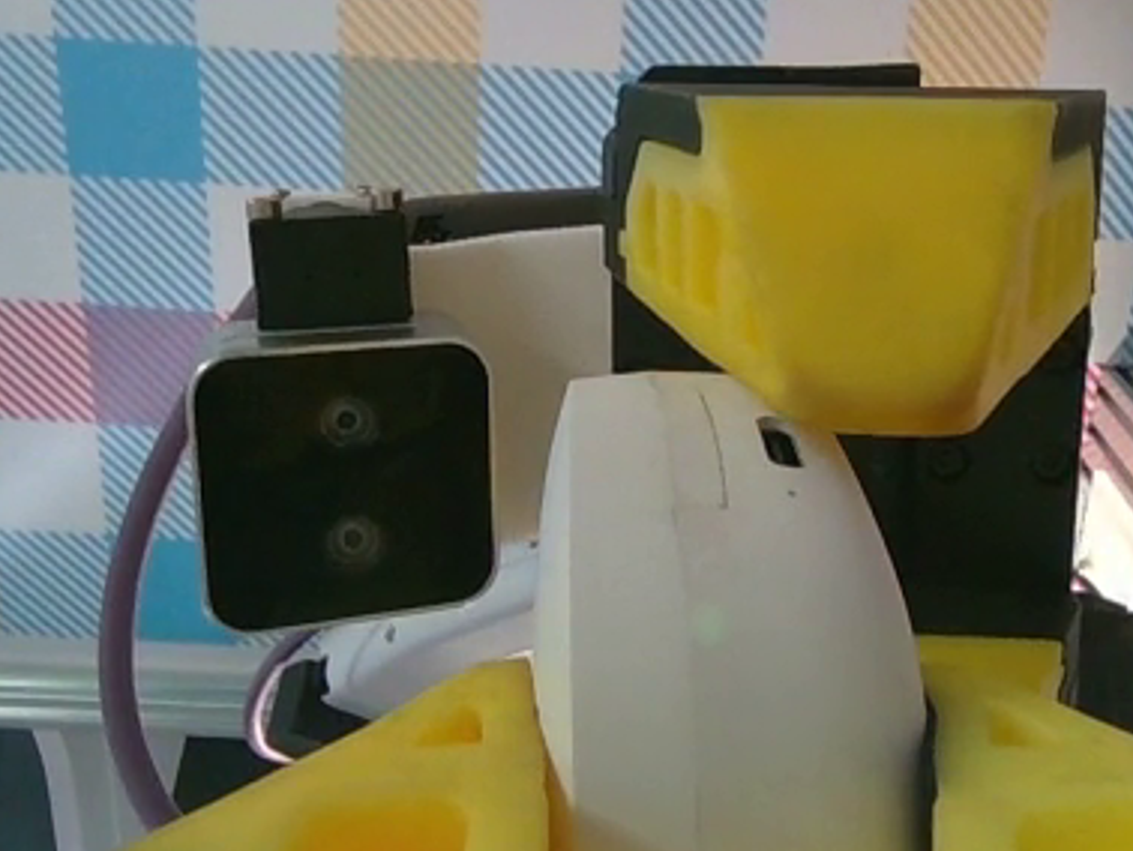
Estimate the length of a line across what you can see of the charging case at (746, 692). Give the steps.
Actual span ≈ 2.7 cm
Opposite edges: (535, 692), (921, 692)
Apparent span = 921 − 535 = 386 px
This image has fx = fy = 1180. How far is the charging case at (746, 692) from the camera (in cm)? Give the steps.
Depth = focal length × actual span ÷ apparent span = 1180 × 2.7 ÷ 386 = 8.3 cm
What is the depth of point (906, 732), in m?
0.08
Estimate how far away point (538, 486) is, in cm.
18.6
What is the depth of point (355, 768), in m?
0.07
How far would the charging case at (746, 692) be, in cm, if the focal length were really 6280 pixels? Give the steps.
Depth = focal length × actual span ÷ apparent span = 6280 × 2.7 ÷ 386 = 43.9 cm
